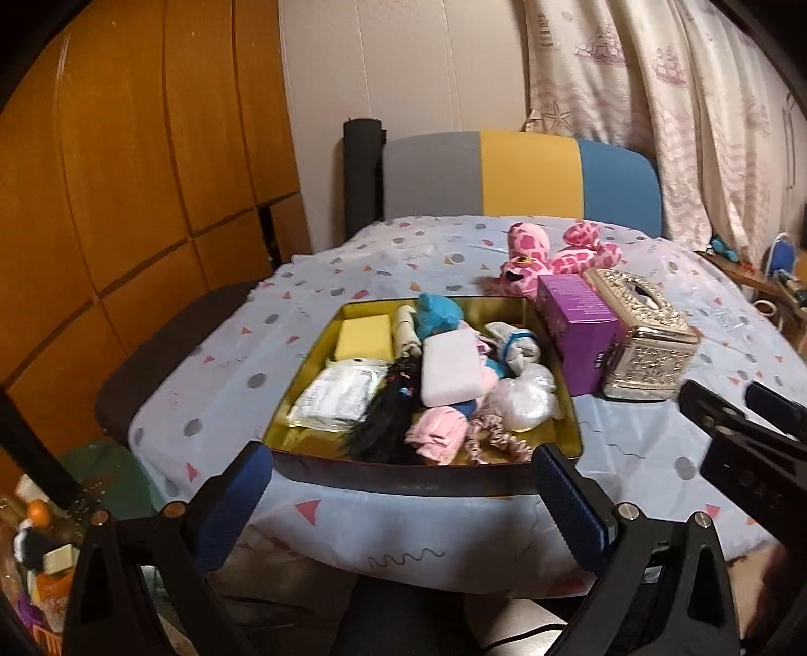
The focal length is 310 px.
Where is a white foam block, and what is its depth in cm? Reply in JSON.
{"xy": [452, 365], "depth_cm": 30.4}
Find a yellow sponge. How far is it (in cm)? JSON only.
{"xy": [368, 335], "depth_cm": 41.5}
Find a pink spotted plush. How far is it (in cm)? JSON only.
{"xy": [528, 242], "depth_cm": 43.6}
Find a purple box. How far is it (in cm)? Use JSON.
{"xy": [581, 324], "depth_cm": 27.0}
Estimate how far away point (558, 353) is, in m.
0.308
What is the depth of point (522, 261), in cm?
43.7
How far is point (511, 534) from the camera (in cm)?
21.0
